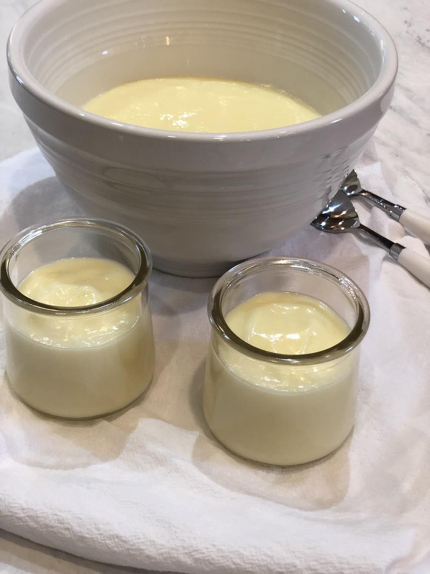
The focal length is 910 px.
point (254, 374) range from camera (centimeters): 40.1
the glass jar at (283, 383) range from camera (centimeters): 39.8
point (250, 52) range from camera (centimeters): 56.1
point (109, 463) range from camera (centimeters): 41.4
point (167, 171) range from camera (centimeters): 40.4
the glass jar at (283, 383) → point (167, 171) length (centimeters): 10.6
